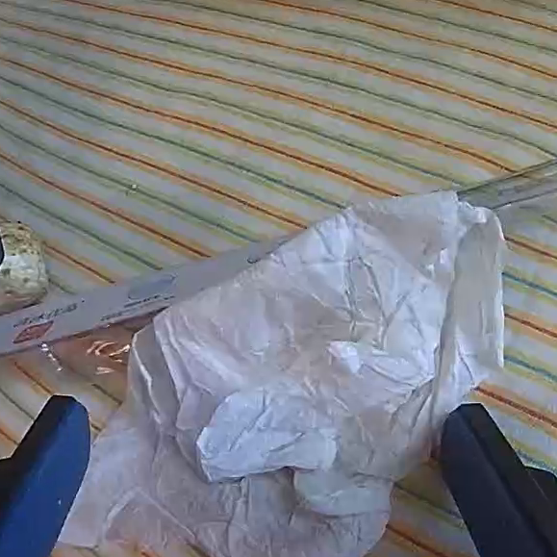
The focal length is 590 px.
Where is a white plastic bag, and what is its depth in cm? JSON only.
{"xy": [292, 388], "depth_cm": 12.0}
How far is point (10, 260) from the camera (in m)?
0.150
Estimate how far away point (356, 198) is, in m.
0.150
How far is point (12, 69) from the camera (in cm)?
22.1
